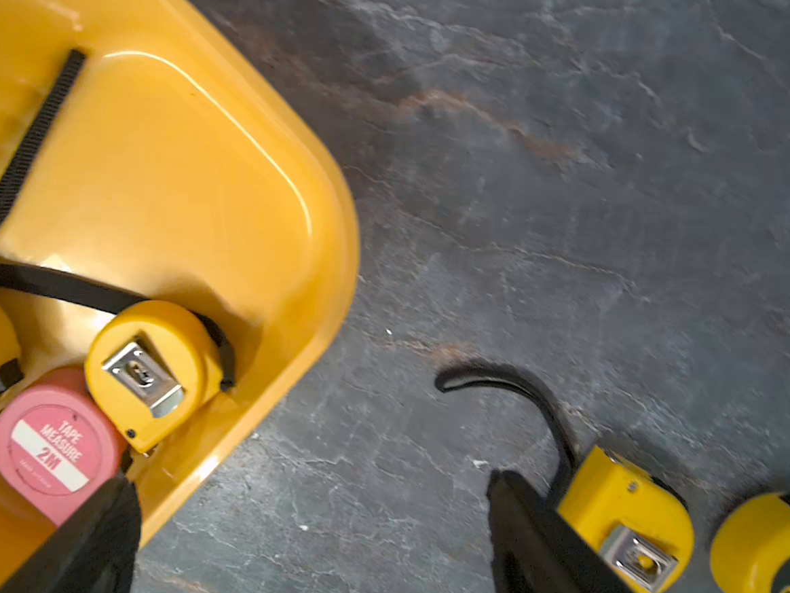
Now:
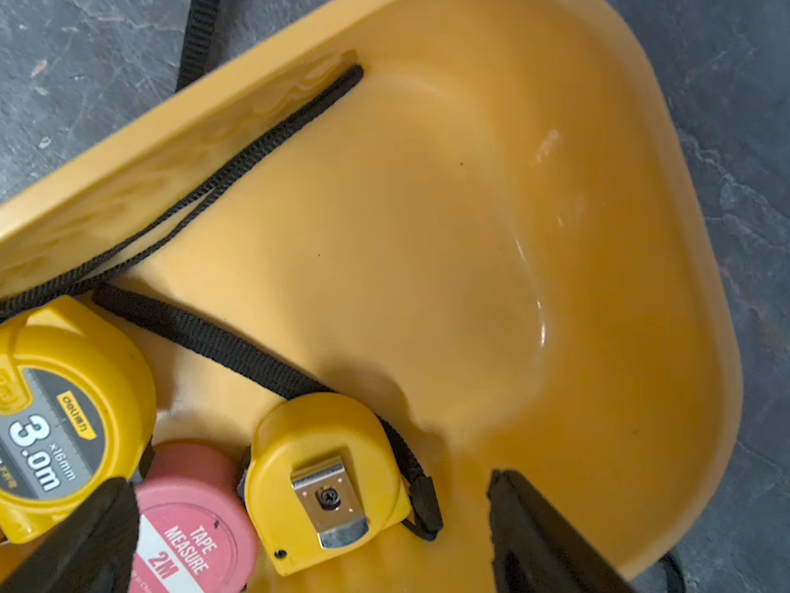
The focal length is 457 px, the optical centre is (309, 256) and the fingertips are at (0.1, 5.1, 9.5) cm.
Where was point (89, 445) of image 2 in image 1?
out of view
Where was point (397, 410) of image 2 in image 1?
[210, 302]
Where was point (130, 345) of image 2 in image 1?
out of view
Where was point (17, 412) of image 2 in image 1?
out of view
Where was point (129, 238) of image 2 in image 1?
out of view
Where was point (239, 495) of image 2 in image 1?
[87, 391]
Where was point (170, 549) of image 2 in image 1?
[49, 444]
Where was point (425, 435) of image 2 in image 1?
[240, 317]
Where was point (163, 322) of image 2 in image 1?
[13, 279]
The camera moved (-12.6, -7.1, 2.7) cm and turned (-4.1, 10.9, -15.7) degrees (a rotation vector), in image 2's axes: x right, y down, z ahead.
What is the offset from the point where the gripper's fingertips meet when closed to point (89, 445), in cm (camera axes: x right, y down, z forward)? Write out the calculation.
Same point in image 1: out of view, so can't triangulate
Depth by eye ≈ 13.7 cm
Right of the camera ≈ -6.6 cm
Down from the camera ≈ 5.3 cm
From the fingertips = (right, down, depth) - fingertips = (-6.6, 5.3, 13.7) - (0.1, 5.1, 9.5) = (-6.7, 0.2, 4.2) cm
Between the fingers? no
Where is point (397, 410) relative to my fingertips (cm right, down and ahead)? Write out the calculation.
Same point in image 1: (210, 302)
Lens distortion: small
Without the rotation = (210, 302) rotated by (4.1, -10.9, 15.7) degrees = (110, 229)
Parallax in x = 110 - 397 = -287 px
Pixels from centre = 110 - 309 = -199 px
Depth = (focal length × move right - pixels from centre × move ahead) / parallax = (457 × (-12.6) - (-199) × 2.7) / (-287) = (-5758.2 - (-537.3)) / (-287) = -5220.9 / (-287) = 18.2 cm
Right of the camera ≈ 3.5 cm
Down from the camera ≈ 5.7 cm
From the fingertips = (right, down, depth) - fingertips = (3.5, 5.7, 18.2) - (0.1, 5.1, 9.5) = (3.4, 0.6, 8.7) cm
Between the fingers? no
